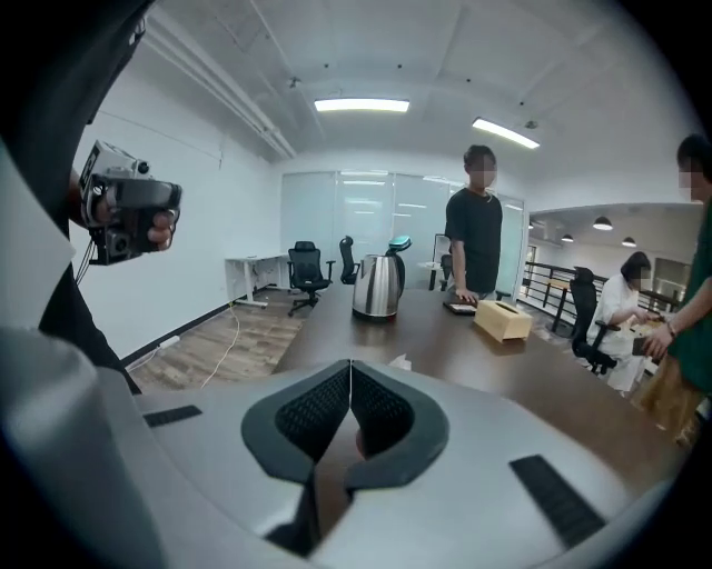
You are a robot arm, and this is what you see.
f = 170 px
(1) How far from the camera would you say the spot at [221, 255] is?
1. 1.1m 2. 2.1m
Solution: 2. 2.1m
(2) whether the spot at [199, 263] is farther from the viewer than the spot at [409, 141]
1. Yes 2. No
Solution: 2. No
(3) What's the range from the camera to the spot at [324, 308]?
1. 0.6m 2. 1.1m
Solution: 1. 0.6m
(4) Camera distance of the spot at [418, 190]?
1. 2.9m 2. 1.7m 3. 1.0m
Solution: 1. 2.9m
(5) i need the depth for the spot at [303, 298]
1. 1.6m 2. 3.0m
Solution: 2. 3.0m
(6) Guess how far the spot at [333, 177] is from the lens.
1. 1.9m 2. 4.5m 3. 2.9m 4. 7.0m
Solution: 3. 2.9m
(7) What is the Euclidean distance between the spot at [324, 308] and the spot at [303, 298]?
1. 1.2m 2. 2.5m
Solution: 2. 2.5m
